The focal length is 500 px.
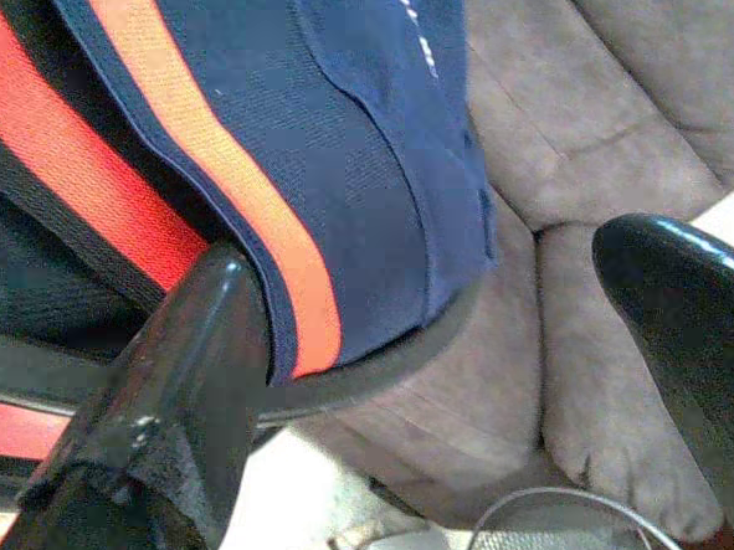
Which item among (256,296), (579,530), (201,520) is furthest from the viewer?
(579,530)

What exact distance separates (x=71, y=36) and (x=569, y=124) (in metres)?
0.918

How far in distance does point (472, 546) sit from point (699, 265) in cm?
82.3

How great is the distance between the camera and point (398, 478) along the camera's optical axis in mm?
847

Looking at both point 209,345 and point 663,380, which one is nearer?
point 209,345

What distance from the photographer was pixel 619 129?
0.886 meters

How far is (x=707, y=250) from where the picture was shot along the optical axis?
7.5 centimetres

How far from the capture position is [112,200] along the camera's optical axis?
9.5cm

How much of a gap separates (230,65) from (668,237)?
0.089 metres

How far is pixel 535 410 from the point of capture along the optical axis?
74.5 cm

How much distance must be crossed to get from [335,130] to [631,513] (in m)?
0.722

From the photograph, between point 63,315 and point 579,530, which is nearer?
point 63,315

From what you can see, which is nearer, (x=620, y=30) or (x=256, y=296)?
(x=256, y=296)

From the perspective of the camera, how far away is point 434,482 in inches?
31.44

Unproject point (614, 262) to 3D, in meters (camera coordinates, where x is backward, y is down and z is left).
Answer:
(-0.097, -0.002, -0.047)

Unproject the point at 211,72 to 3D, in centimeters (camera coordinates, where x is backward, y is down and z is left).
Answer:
(-10.0, -4.1, 3.1)

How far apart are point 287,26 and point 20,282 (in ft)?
0.270

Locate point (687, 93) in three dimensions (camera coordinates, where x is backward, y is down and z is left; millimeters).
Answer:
(-864, -313, -553)

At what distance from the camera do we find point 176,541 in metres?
0.063

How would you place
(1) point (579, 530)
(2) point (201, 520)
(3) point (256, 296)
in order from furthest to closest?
(1) point (579, 530)
(3) point (256, 296)
(2) point (201, 520)

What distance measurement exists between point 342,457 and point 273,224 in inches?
32.66

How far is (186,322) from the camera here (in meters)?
0.068

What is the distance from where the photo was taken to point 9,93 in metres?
0.084
